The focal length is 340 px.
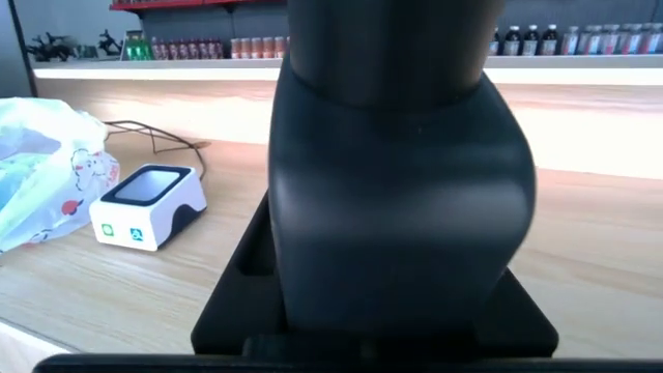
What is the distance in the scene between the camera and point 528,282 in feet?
1.142

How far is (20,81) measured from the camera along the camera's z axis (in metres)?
0.735

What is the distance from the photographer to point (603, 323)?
0.300 metres

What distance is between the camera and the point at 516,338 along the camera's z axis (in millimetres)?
68

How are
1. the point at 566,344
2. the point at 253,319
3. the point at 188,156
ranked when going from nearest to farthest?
the point at 253,319 < the point at 566,344 < the point at 188,156

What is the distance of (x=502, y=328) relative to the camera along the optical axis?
0.070 metres

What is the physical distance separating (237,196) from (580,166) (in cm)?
52.8

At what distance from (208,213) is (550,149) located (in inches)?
20.68

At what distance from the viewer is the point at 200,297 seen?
1.169 feet

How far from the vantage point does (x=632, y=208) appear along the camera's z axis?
0.451m

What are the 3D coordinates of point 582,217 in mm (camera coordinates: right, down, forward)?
(328, 40, 443)

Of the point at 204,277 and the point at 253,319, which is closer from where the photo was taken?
the point at 253,319

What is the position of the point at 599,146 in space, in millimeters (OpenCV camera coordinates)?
(385, -57, 486)

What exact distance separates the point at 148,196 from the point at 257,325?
0.432m

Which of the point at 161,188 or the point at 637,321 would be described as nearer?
the point at 637,321

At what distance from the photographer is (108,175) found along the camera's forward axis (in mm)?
543

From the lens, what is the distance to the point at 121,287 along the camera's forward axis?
0.378 metres

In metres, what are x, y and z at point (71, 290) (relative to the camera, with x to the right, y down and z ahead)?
(-0.292, 0.117, 0.380)

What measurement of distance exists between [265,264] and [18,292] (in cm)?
46.1

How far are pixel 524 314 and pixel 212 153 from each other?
27.42 inches

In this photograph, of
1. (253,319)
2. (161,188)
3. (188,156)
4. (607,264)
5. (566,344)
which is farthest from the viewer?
(188,156)

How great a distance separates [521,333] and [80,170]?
0.589 metres

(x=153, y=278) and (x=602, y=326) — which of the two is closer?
(x=602, y=326)
